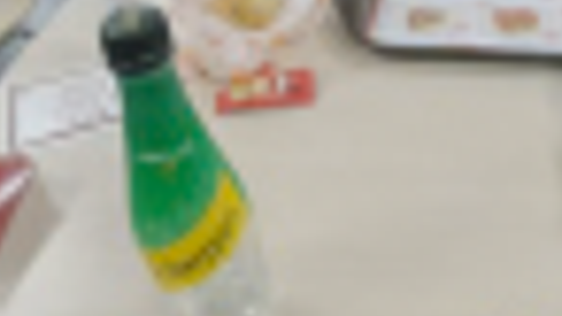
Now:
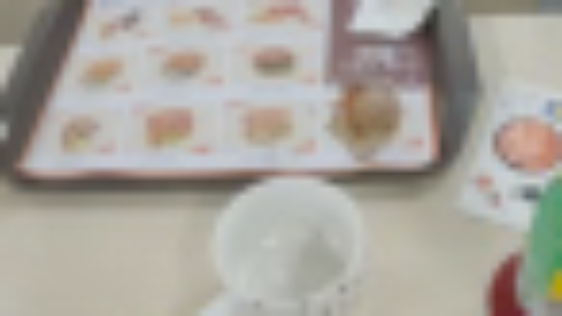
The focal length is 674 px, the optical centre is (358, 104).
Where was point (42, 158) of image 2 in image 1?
[391, 32]
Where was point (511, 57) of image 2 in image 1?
out of view
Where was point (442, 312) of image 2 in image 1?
out of view
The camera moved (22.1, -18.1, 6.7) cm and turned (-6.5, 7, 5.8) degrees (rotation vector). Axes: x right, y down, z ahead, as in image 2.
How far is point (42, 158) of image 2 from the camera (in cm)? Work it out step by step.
Match in image 1: (391, 32)
Lens distortion: too large to triangulate
Estimated depth ~ 54.4 cm
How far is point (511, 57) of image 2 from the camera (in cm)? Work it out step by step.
Match in image 1: out of view, so can't triangulate
Estimated depth ~ 60.9 cm
